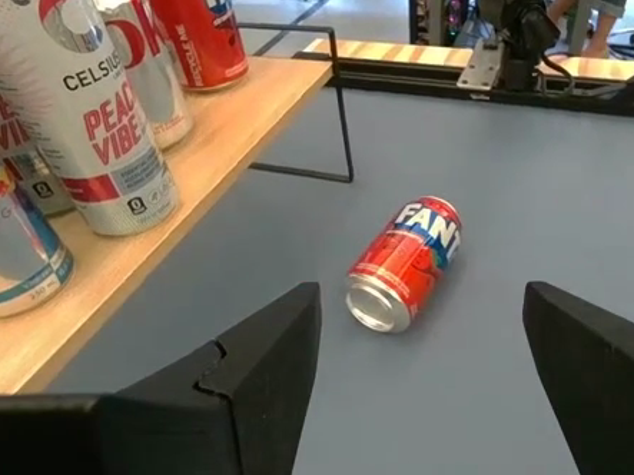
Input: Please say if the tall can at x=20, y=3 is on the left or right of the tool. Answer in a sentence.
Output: The side of the gripper that the tall can at x=20, y=3 is on is the left.
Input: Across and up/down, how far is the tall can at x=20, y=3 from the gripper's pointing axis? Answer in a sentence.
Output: To line the gripper up with the tall can at x=20, y=3 in its own frame, it should move 156 mm to the left and 75 mm up.
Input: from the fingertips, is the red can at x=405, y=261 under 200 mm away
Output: no
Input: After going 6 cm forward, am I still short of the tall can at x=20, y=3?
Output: yes
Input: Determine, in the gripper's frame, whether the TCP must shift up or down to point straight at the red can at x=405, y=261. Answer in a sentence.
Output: In the gripper's frame, the vertical direction toward the red can at x=405, y=261 is down.
